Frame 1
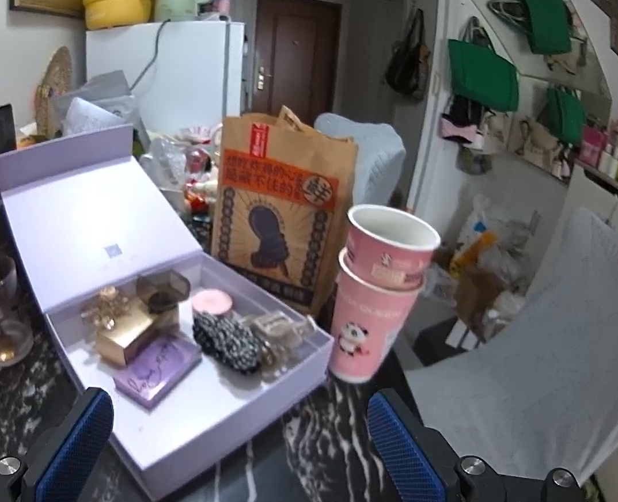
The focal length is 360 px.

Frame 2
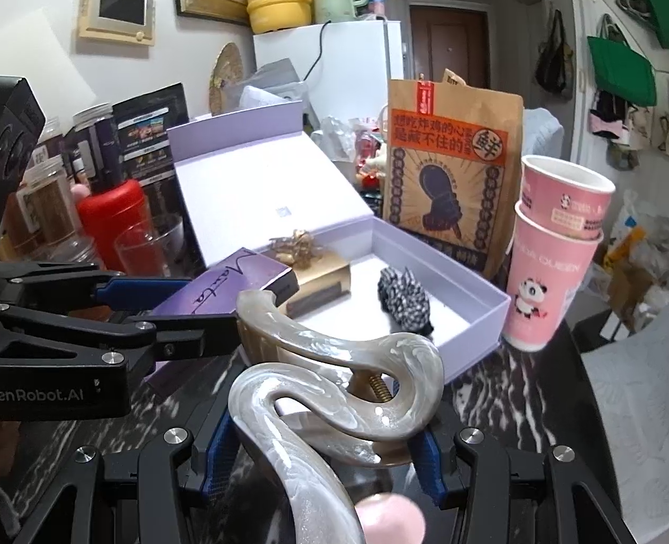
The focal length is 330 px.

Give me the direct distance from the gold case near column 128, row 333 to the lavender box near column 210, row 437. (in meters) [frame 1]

0.153

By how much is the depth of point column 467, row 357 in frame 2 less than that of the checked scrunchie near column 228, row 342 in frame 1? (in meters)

0.066

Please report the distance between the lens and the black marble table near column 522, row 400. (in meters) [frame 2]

0.236

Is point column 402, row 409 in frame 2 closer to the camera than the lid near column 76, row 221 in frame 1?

yes

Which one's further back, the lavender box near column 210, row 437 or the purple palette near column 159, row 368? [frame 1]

purple palette

